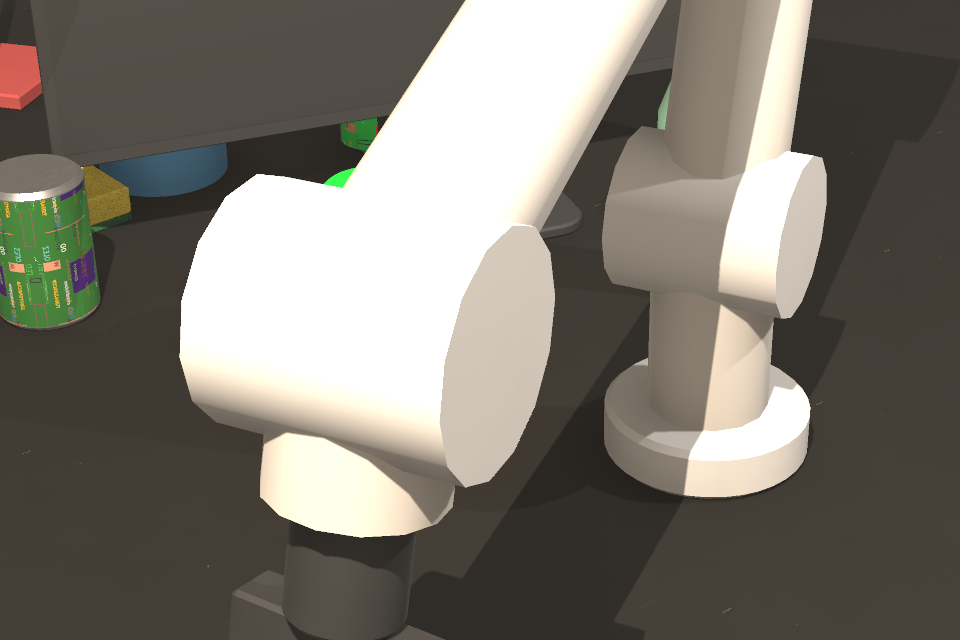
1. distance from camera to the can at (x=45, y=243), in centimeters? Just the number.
133
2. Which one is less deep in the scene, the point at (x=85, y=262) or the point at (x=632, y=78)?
point at (x=85, y=262)
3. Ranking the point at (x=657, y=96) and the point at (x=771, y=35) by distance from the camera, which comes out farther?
point at (x=657, y=96)
